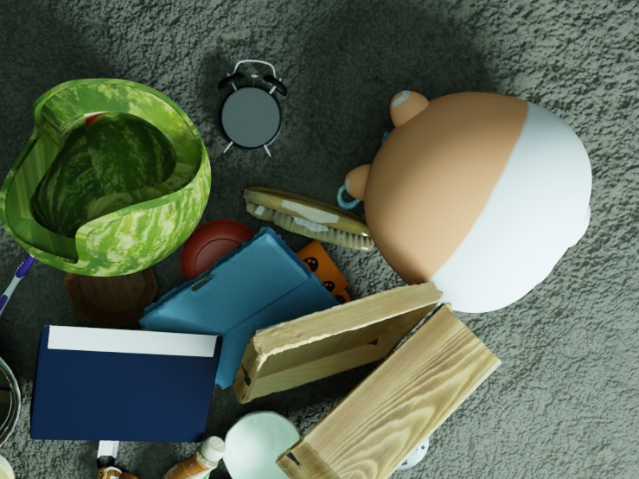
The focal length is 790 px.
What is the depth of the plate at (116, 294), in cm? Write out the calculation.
Edge pixels: (66, 293), (158, 287)
Real size parallel to the image plane ≈ 12.8 cm
Size in pixels = √((158 − 66)² + (293 − 287)²) = 92 px
Distance = focal length × real size / size in pixels = 790 × 12.8 / 92 = 109.9 cm
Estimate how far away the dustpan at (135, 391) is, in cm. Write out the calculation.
Edge pixels: (32, 391), (213, 391)
Real size parallel to the image plane ≈ 25.0 cm
Size in pixels = 213 − 32 = 181 px
Distance = focal length × real size / size in pixels = 790 × 25.0 / 181 = 109.1 cm
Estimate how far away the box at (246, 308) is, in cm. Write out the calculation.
Edge pixels: (143, 328), (273, 229)
Real size parallel to the image plane ≈ 21.8 cm
Size in pixels = √((273 − 143)² + (328 − 229)²) = 163 px
Distance = focal length × real size / size in pixels = 790 × 21.8 / 163 = 105.7 cm
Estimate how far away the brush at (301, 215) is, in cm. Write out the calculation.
Edge pixels: (244, 199), (372, 239)
Real size parallel to the image plane ≈ 18.2 cm
Size in pixels = √((372 − 244)² + (239 − 199)²) = 134 px
Distance = focal length × real size / size in pixels = 790 × 18.2 / 134 = 107.3 cm
